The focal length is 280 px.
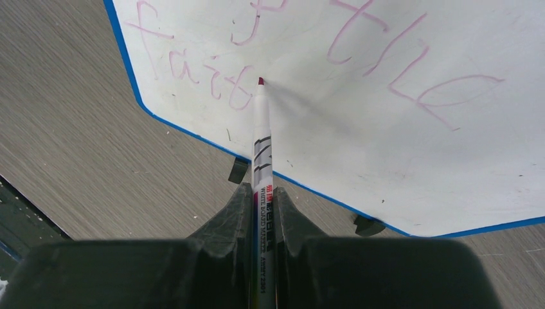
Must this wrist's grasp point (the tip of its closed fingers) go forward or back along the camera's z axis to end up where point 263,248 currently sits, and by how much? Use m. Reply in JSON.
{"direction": "back", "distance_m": 0.040}

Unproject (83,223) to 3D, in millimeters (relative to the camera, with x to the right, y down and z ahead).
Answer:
(-209, 73, 310)

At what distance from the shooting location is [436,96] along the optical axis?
0.422 feet

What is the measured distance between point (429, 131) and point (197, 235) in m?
0.131

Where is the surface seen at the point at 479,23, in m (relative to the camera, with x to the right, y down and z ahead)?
(0.075, -0.048, 0.097)

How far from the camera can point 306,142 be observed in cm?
20.2

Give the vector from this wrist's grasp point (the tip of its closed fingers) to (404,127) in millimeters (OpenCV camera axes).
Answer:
(78, -35, 3)

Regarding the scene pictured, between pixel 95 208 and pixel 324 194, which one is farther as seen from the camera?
pixel 95 208

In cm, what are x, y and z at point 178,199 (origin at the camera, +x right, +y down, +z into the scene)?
(-9.8, 4.4, 30.0)

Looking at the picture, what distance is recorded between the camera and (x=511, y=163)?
0.146 metres

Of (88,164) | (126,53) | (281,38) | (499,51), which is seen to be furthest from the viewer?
(88,164)

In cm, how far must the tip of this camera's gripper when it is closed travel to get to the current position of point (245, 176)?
13.9

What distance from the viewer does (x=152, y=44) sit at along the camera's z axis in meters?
0.172

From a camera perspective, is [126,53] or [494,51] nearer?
[494,51]

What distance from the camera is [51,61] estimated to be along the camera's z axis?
27.0cm

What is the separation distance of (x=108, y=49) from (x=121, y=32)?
0.114 m

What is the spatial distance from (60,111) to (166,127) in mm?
111

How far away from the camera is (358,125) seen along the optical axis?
165 millimetres

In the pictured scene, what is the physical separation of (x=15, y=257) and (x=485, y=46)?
463 millimetres

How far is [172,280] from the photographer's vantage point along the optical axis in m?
0.034

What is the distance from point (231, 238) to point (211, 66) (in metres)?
0.122

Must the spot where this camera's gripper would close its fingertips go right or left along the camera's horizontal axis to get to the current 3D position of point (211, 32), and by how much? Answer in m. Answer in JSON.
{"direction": "left", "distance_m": 0.028}

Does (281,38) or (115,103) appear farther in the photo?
(115,103)

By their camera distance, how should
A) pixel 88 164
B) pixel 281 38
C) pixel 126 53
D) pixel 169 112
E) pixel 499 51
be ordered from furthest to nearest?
pixel 88 164 → pixel 169 112 → pixel 126 53 → pixel 281 38 → pixel 499 51

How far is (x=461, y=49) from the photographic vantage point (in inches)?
4.22

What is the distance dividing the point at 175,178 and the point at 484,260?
13.76 inches

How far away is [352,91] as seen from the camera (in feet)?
0.478
